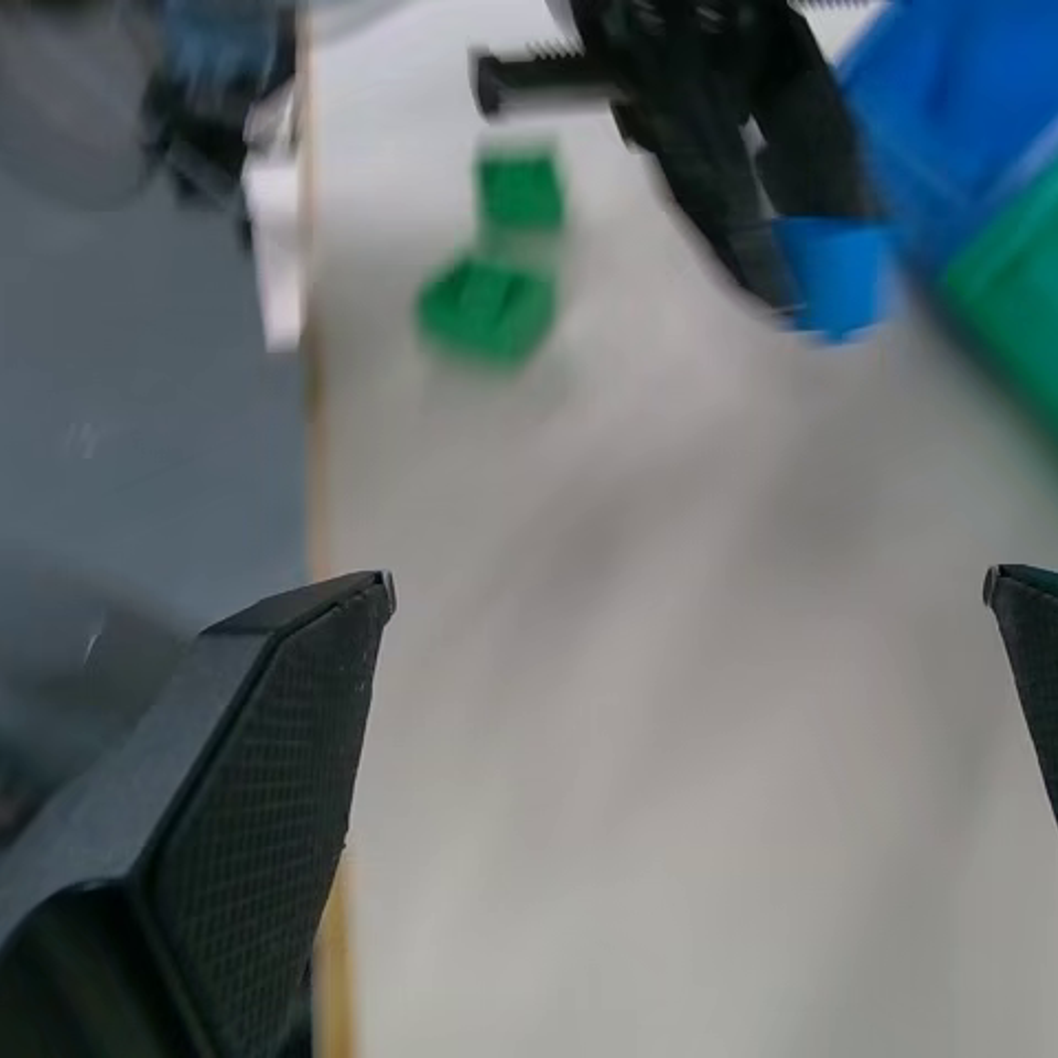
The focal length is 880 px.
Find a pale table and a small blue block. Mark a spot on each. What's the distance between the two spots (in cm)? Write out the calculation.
Pale table: at (620, 726), depth ≈ 19.3 cm
Small blue block: at (836, 276), depth ≈ 18.3 cm
Difference in the image plane ≈ 10.7 cm
Depth difference = 19.3 − 18.3 = 1.0 cm
Distance = √(difference in the image plane² + depth difference²) = √(10.7² + 1.0²) = 10.7 cm
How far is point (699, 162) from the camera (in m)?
0.18
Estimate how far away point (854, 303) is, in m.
0.19
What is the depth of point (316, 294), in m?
0.30
